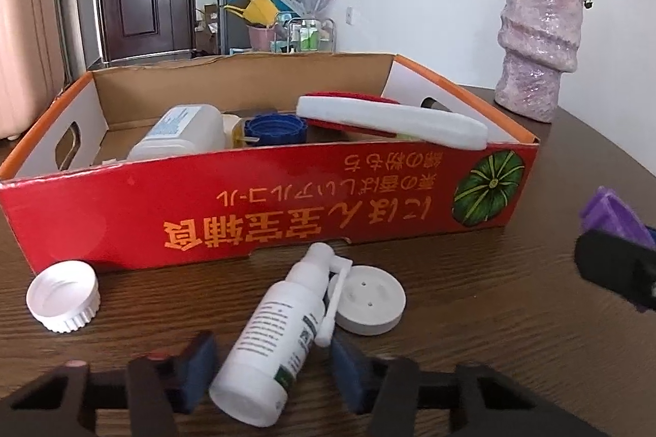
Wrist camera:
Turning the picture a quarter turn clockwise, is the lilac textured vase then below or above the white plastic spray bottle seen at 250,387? below
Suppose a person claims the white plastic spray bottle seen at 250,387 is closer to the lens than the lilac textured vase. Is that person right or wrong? right
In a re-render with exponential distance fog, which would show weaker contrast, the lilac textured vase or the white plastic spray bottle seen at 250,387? the lilac textured vase
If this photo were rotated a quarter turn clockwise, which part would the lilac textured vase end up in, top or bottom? bottom
